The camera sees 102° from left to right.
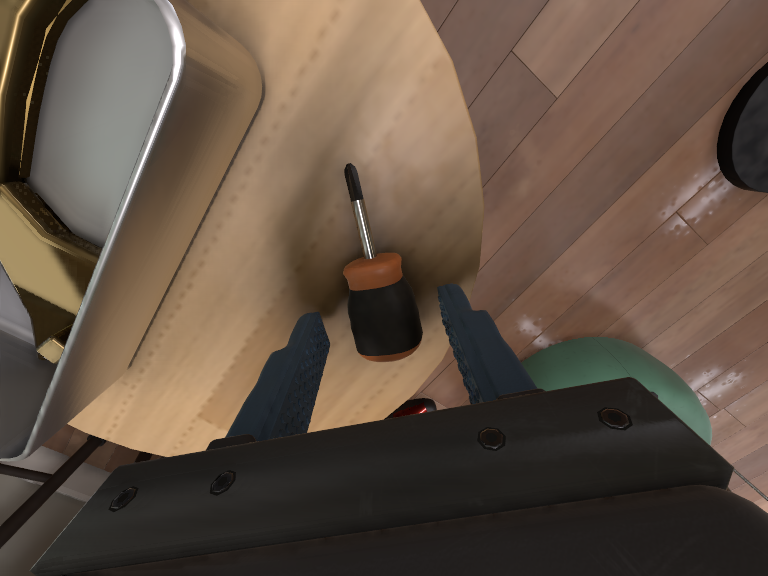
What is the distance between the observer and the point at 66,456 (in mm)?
1107

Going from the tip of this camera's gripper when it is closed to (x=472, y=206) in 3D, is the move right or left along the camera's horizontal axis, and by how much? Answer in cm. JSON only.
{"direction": "right", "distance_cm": 4.4}

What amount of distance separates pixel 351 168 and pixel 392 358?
0.290 ft

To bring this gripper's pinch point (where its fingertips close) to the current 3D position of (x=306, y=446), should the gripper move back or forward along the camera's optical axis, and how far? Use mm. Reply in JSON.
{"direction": "back", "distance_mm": 90}

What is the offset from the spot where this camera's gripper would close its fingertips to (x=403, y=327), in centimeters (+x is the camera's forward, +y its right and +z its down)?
(-1.0, 1.0, 0.4)

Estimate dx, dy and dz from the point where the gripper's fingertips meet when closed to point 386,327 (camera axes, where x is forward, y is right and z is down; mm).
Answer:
(-10, 2, 4)

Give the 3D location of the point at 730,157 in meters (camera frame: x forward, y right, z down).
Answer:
(0.687, 0.766, -0.288)

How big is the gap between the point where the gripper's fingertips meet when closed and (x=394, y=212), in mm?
51

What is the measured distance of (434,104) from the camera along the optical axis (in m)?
0.134

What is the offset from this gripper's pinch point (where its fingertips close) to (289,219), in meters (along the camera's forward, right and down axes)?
(0.002, -0.046, -0.048)

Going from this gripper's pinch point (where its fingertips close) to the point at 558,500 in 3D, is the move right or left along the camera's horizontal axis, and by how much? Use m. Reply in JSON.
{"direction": "right", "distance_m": 0.026}

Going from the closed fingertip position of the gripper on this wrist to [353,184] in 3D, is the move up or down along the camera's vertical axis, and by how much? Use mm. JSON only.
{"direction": "up", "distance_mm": 60}

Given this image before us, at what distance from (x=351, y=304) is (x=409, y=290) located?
28 mm

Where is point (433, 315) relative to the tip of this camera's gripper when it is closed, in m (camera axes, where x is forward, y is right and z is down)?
(0.024, 0.029, 0.002)

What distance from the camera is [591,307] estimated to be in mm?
872

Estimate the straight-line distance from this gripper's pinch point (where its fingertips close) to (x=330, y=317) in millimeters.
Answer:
38

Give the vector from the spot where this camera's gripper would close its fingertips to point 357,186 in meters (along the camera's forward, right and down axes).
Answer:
(-0.014, -0.011, -0.059)

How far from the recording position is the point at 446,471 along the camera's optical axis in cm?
5.1

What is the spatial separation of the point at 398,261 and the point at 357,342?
4.4 cm

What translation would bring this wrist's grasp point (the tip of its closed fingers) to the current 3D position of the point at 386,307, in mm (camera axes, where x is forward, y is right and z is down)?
(-12, 2, -5)
